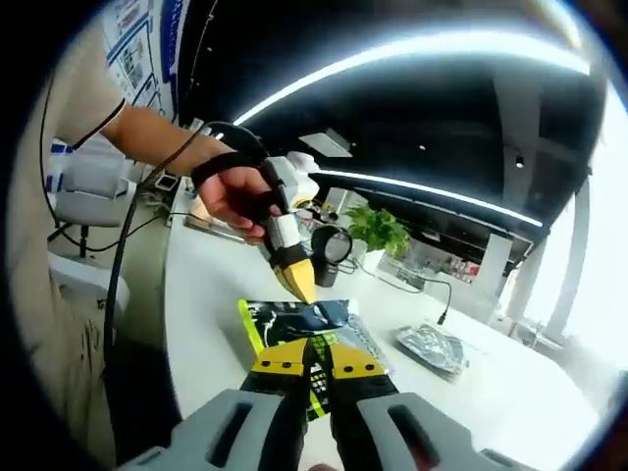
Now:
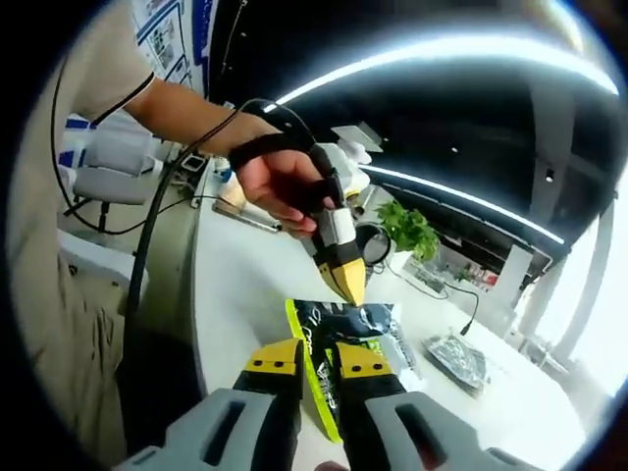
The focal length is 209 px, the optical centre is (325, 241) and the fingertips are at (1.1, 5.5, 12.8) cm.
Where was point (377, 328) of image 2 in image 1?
[333, 322]
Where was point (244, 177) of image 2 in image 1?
[204, 193]
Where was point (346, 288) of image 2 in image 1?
[297, 288]
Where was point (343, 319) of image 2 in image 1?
[296, 316]
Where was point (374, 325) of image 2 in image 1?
[329, 319]
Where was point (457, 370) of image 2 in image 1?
[429, 356]
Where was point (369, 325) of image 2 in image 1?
[324, 319]
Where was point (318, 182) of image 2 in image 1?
[265, 192]
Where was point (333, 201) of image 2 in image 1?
[279, 208]
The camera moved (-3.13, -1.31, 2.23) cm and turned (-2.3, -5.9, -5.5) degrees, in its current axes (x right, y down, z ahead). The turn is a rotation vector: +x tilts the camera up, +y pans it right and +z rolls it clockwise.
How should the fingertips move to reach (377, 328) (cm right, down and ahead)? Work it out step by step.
In image 1: (333, 322)
Lens distortion: too large to triangulate
Estimated depth ≈ 19.5 cm
Right of the camera ≈ 5.3 cm
Down from the camera ≈ 8.9 cm
Offset = (right, down, depth) − fingertips = (5.3, 8.9, 19.5) − (1.1, 5.5, 12.8) = (4.2, 3.4, 6.7) cm
Between the fingers? no
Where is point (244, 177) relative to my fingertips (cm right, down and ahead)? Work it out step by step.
In image 1: (204, 193)
Lens distortion: too large to triangulate
Estimated depth ≈ 20.6 cm
Right of the camera ≈ -8.8 cm
Down from the camera ≈ -7.0 cm
Offset = (right, down, depth) − fingertips = (-8.8, -7.0, 20.6) − (1.1, 5.5, 12.8) = (-9.9, -12.5, 7.8) cm
Between the fingers? no
